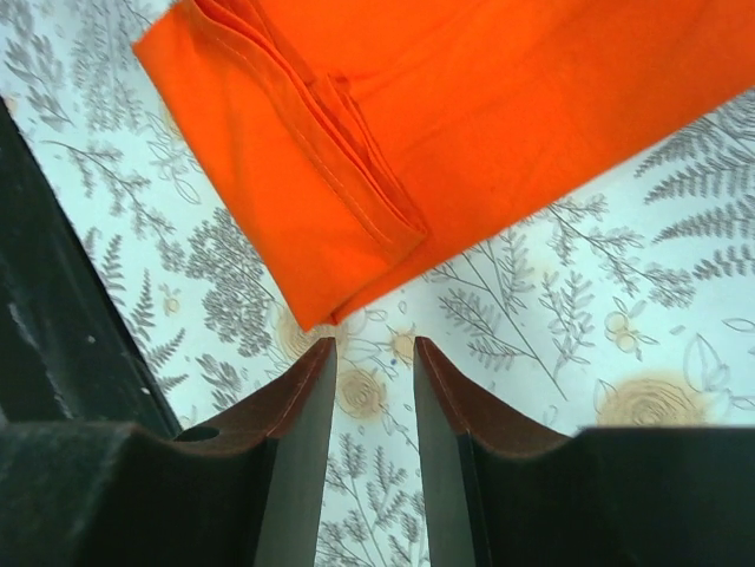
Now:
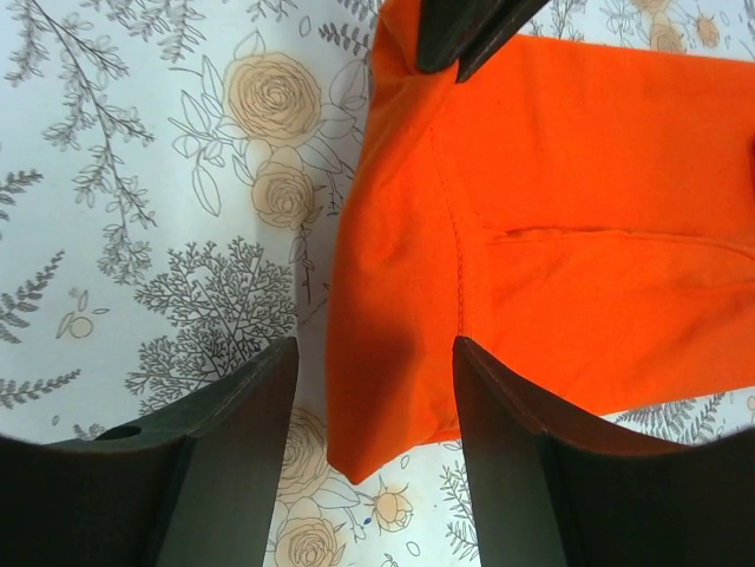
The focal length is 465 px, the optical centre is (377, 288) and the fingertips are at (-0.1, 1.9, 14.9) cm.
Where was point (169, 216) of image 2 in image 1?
[178, 219]
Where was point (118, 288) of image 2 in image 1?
[177, 275]
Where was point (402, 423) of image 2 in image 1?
[331, 284]
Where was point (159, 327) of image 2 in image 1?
[205, 286]
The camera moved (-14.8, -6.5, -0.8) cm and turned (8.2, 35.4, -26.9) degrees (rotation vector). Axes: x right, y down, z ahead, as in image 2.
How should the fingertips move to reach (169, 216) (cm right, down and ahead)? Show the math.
In image 1: (178, 219)
Lens distortion: small
Without the rotation = (178, 219) rotated by (-8.2, -35.4, 26.9) degrees = (-246, 36)
Shift in x = -246 - 169 = -415 px
Pixels from centre = -246 - 377 = -623 px
Depth = (focal length × move right - pixels from centre × move ahead) / shift = (465 × (-14.8) - (-623) × (-0.8)) / (-415) = (-6882 - 498.4) / (-415) = -7380.4 / (-415) = 17.8 cm
Right of the camera = (x - centre x) × depth / focal length = (169 - 377) × 17.8 / 465 = -8.0 cm
Down from the camera = (y - centre y) × depth / focal length = (216 - 288) × 17.8 / 465 = -2.8 cm
From the fingertips = (right, down, depth) - fingertips = (-8.0, -2.8, 17.8) - (-0.1, 1.9, 14.9) = (-7.9, -4.7, 2.9) cm
Would closing now pinch that exact spot? no
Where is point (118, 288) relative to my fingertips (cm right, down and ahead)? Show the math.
In image 1: (177, 275)
Lens distortion: small
Without the rotation = (177, 275) rotated by (-8.2, -35.4, 26.9) degrees = (-318, 104)
Shift in x = -318 - 118 = -436 px
Pixels from centre = -318 - 377 = -695 px
Depth = (focal length × move right - pixels from centre × move ahead) / shift = (465 × (-14.8) - (-695) × (-0.8)) / (-436) = (-6882 - 556) / (-436) = -7438 / (-436) = 17.1 cm
Right of the camera = (x - centre x) × depth / focal length = (118 - 377) × 17.1 / 465 = -9.5 cm
Down from the camera = (y - centre y) × depth / focal length = (288 - 288) × 17.1 / 465 = 0.0 cm
From the fingertips = (right, down, depth) - fingertips = (-9.5, 0.0, 17.1) - (-0.1, 1.9, 14.9) = (-9.4, -1.9, 2.2) cm
Would closing now pinch that exact spot? no
